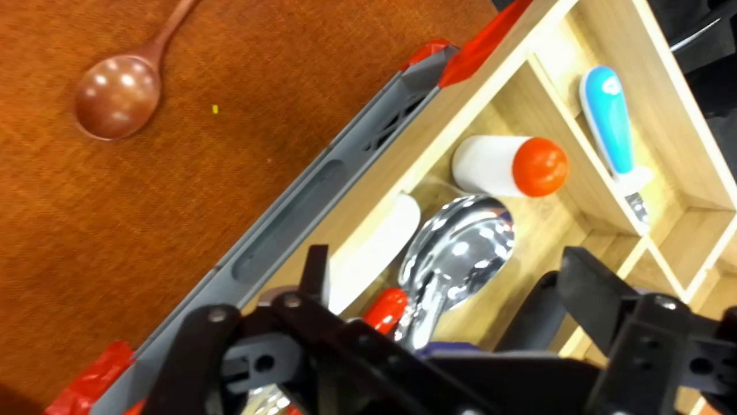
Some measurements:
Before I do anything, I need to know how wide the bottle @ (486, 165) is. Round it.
3 cm
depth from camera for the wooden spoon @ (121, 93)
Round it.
27 cm
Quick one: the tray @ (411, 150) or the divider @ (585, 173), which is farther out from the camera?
the divider
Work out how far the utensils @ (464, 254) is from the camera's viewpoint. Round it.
23 cm
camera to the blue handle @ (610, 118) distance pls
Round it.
26 cm
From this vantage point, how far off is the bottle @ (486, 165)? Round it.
22 cm
